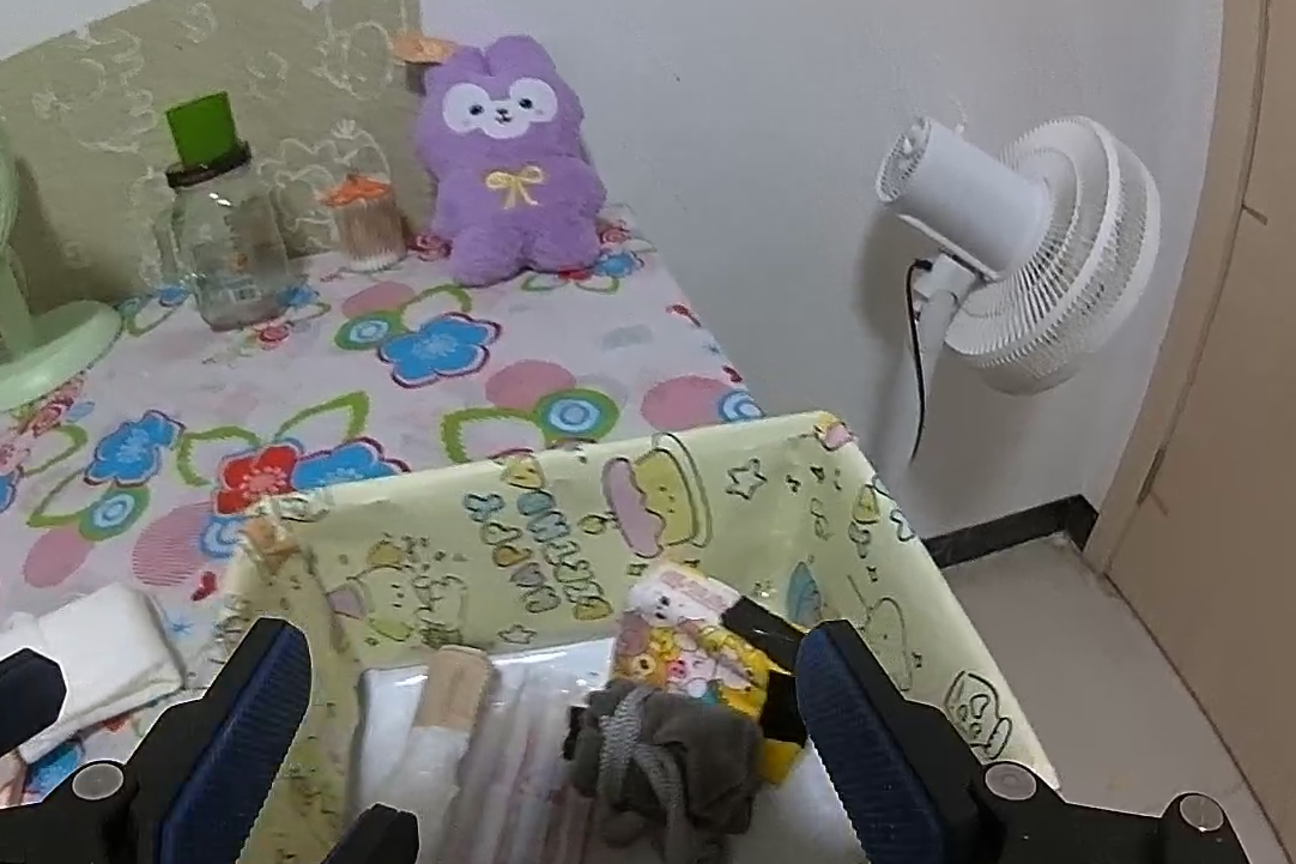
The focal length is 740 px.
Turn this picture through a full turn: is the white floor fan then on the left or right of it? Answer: right
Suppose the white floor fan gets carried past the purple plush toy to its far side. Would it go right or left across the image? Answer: left
